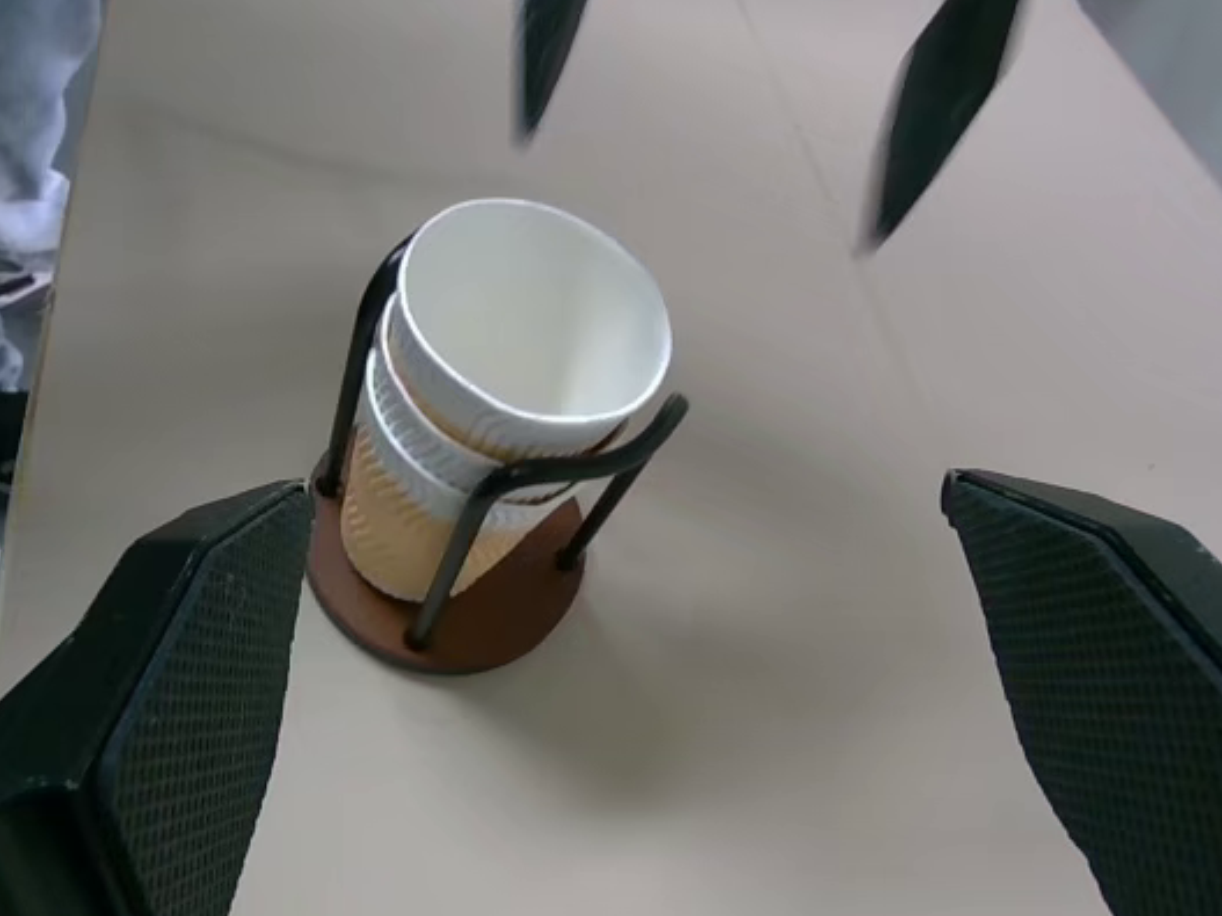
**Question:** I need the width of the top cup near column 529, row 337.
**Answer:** 3 in

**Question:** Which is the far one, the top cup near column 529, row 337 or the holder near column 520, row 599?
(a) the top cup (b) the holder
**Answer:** (b)

